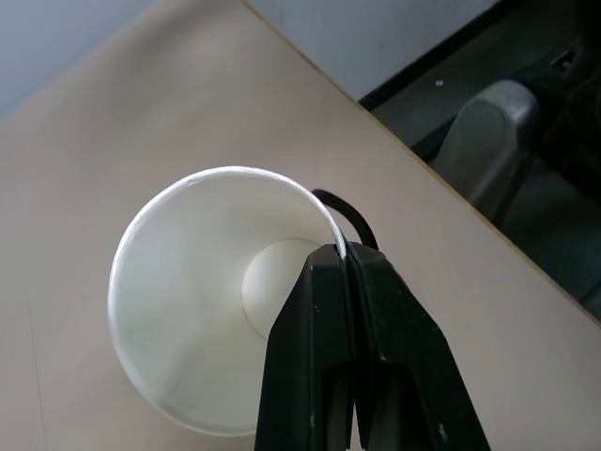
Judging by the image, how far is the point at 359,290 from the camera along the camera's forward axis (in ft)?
0.234

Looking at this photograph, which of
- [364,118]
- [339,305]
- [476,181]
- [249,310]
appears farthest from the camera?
[476,181]

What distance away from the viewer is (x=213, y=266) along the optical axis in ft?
0.471

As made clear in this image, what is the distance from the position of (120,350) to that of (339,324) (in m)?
0.070

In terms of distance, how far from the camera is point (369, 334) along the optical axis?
62mm

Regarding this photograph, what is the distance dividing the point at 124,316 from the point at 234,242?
0.051 metres

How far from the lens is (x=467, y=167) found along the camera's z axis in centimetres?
43.2

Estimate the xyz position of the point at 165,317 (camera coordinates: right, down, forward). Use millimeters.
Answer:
(-44, 29, 119)

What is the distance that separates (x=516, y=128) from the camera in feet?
1.234

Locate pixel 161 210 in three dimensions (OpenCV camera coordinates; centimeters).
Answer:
(-4.0, -0.5, 10.7)

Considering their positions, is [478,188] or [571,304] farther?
[478,188]

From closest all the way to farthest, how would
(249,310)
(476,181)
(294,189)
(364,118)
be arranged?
(294,189), (249,310), (364,118), (476,181)

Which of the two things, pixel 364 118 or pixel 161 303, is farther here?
pixel 364 118

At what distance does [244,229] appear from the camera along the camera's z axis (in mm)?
142

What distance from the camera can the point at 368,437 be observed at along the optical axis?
0.067 m

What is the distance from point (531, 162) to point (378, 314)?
449 mm

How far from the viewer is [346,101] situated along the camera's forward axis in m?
0.346

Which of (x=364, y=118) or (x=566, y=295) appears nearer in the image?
(x=566, y=295)

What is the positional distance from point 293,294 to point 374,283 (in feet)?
0.052

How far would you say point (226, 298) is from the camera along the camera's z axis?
0.503 ft

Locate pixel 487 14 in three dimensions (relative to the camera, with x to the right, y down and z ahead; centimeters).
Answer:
(58.2, -66.3, 113.6)

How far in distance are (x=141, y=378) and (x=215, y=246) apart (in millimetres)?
53

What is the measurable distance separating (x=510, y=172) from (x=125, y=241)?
43.3cm
